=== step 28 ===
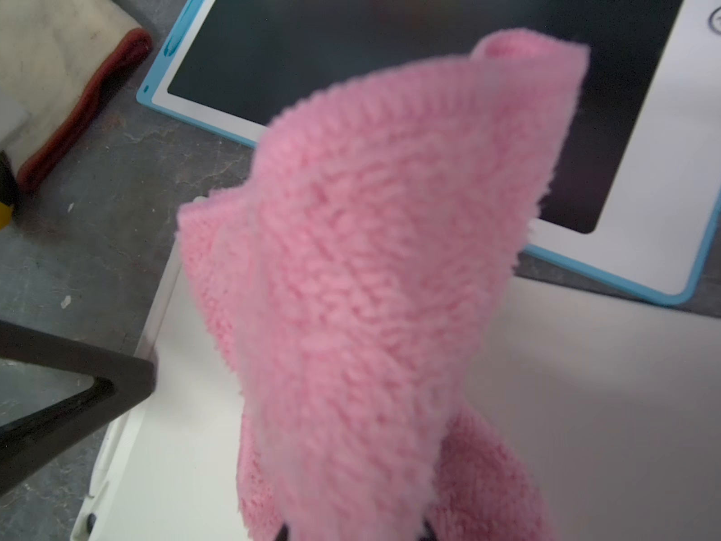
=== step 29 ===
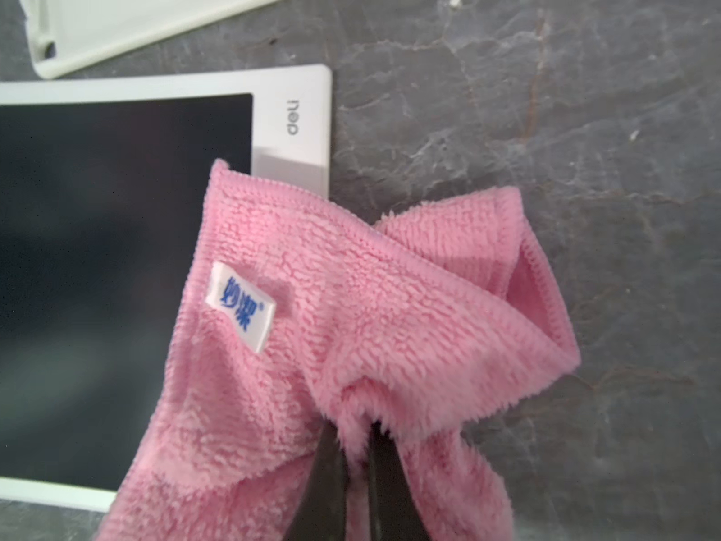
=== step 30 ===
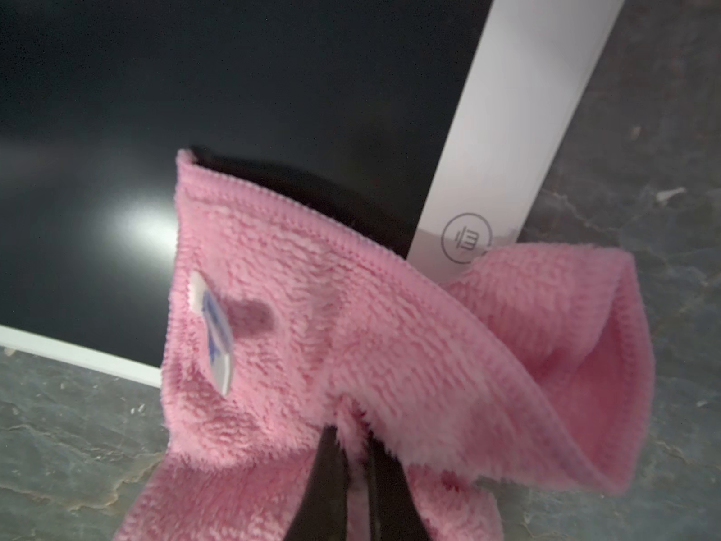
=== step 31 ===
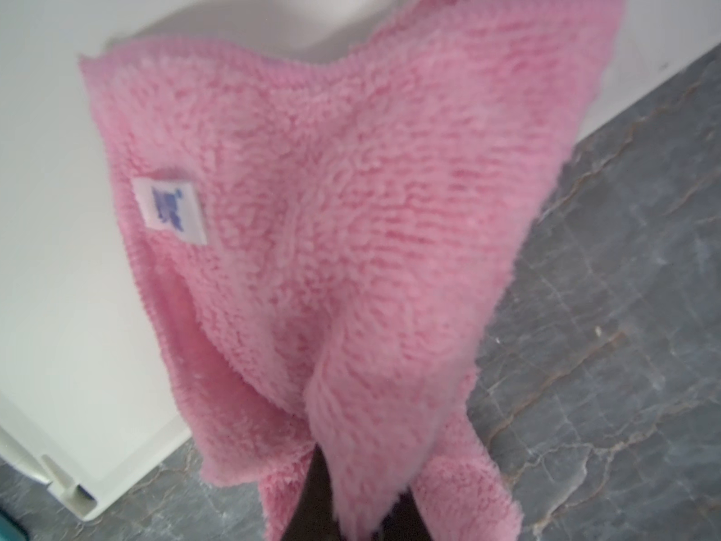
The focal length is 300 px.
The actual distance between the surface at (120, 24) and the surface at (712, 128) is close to 168 millimetres.
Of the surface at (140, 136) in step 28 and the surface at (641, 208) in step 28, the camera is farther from the surface at (140, 136) in step 28.
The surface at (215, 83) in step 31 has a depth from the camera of 63 millimetres.
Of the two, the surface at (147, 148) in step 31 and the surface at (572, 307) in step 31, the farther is the surface at (572, 307) in step 31.
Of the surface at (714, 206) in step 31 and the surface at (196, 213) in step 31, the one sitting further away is the surface at (714, 206) in step 31.
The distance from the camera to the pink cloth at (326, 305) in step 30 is 84 millimetres.
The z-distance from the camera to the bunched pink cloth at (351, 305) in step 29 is 89 millimetres.
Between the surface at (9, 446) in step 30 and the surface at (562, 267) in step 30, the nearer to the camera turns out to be the surface at (562, 267) in step 30.
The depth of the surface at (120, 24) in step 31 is 76 millimetres.
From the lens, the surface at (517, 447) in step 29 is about 106 millimetres away.
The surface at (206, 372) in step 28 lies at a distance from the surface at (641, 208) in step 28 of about 181 millimetres.
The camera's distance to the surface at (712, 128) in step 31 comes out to 91 millimetres.
